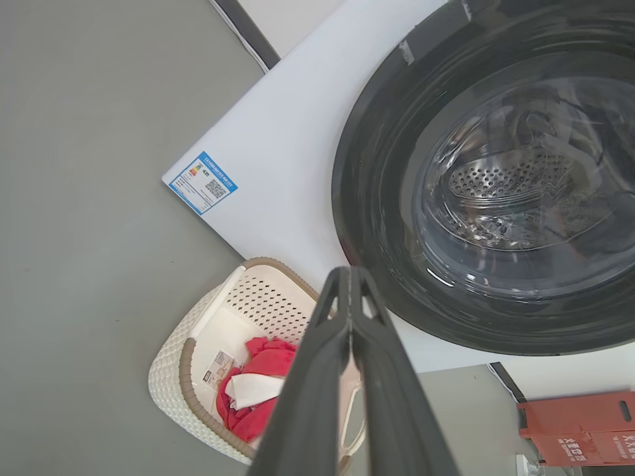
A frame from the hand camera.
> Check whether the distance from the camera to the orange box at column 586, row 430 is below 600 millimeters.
no
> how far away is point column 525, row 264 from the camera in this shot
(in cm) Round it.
44 centimeters
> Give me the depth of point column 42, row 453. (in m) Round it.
0.36 meters
